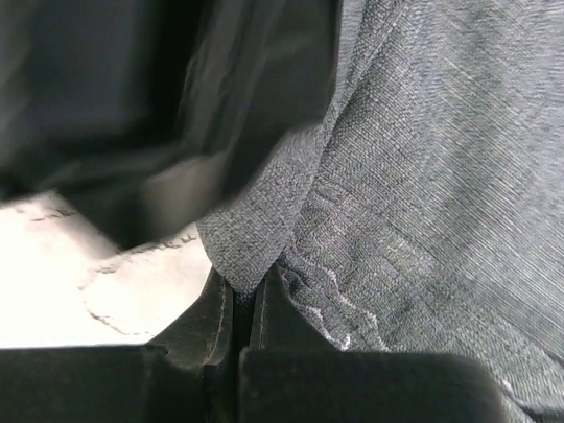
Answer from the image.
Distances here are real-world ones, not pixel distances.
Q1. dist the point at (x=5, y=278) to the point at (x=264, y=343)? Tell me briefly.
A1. About 13.4 cm.

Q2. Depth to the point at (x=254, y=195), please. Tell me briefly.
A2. Its depth is about 11.5 cm.

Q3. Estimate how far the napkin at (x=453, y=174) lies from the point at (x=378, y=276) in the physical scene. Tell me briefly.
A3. roughly 4.3 cm

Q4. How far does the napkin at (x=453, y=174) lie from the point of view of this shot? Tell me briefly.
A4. Roughly 14.2 cm from the viewpoint.

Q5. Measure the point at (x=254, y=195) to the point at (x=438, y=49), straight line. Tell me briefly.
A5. Looks like 7.7 cm.

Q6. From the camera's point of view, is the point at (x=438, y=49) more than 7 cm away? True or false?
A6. true

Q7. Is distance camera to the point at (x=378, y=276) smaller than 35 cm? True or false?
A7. true

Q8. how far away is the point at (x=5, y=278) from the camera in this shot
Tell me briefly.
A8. Approximately 15.9 cm.

